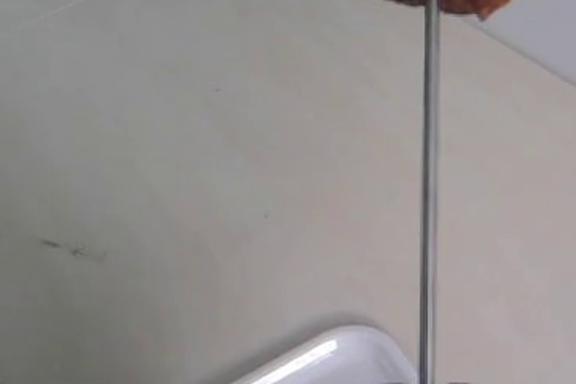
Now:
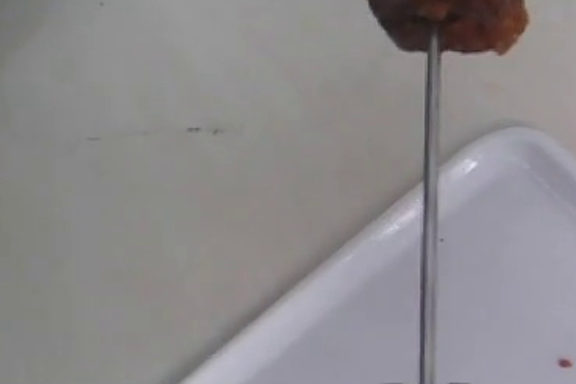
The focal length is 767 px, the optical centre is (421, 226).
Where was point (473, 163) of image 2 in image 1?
[335, 346]
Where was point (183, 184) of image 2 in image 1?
[33, 298]
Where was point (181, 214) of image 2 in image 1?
[27, 328]
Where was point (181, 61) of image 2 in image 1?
[50, 170]
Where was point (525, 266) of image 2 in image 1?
out of view
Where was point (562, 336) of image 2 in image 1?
out of view
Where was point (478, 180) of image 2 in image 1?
[330, 364]
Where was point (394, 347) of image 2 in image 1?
out of view
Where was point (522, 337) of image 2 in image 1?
out of view
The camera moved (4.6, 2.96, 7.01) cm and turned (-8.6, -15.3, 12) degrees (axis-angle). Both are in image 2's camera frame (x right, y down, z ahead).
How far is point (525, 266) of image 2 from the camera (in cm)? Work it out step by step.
Match in image 1: out of view, so can't triangulate
Depth by eye ~ 30.6 cm
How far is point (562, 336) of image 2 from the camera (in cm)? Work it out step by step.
Match in image 1: out of view, so can't triangulate
Depth by eye ~ 28.0 cm
